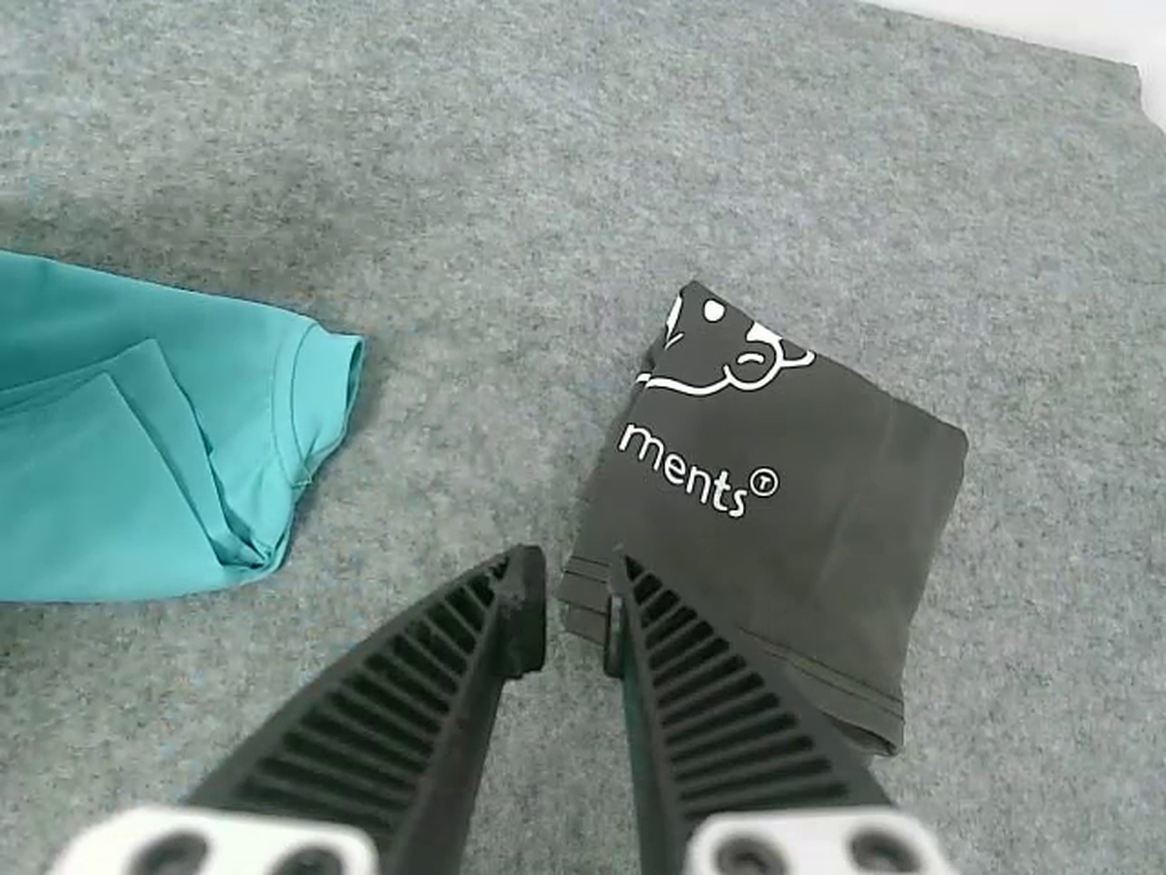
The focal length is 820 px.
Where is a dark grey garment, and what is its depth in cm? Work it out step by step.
Position in the image: (778, 487)
Edges: (607, 446), (927, 573)
Span in pixels = sqrt((927 - 607)^2 + (573 - 446)^2) = 344 px
Actual span: about 15.0 cm
Distance from the camera = focal length * actual span / span in pixels = 820 * 15.0 / 344 = 35.8 cm
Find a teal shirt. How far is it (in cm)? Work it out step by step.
Position in the image: (172, 418)
Edges: (181, 290), (181, 593)
Span in pixels = 593 - 290 = 303 px
Actual span: about 11.9 cm
Distance from the camera = focal length * actual span / span in pixels = 820 * 11.9 / 303 = 32.2 cm
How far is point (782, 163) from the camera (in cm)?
44.6
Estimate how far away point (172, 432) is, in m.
0.312
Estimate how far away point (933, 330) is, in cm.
43.5
